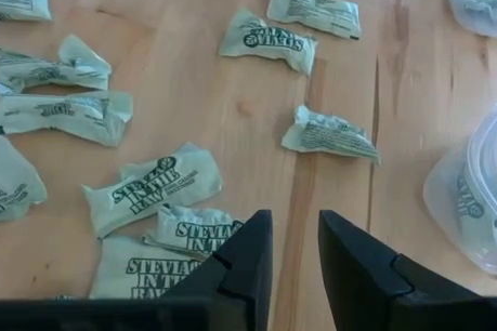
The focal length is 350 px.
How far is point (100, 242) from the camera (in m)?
0.152
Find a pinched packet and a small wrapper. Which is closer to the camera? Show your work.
Pinched packet: at (90, 115), depth ≈ 15.8 cm
Small wrapper: at (321, 133), depth ≈ 18.6 cm
Compare the depths: 15.8 < 18.6
Closer: pinched packet
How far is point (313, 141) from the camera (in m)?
0.187
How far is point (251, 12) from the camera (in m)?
0.200
